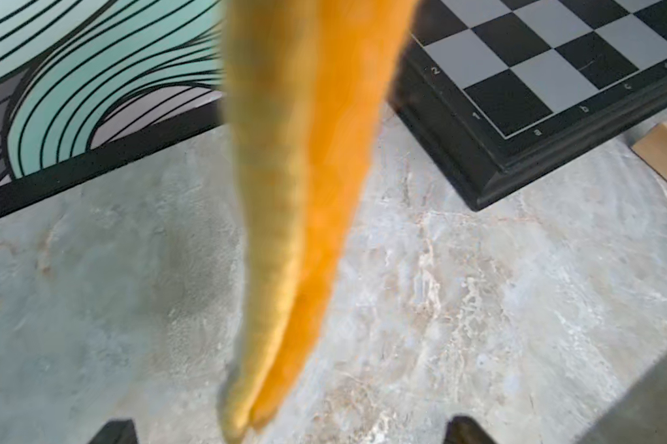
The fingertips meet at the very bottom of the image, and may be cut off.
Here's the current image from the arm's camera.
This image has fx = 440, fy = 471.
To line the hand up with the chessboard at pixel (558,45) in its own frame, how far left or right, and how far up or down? right by 18.4 cm, then up by 3.4 cm
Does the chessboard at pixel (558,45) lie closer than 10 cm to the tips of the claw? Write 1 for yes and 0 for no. 0
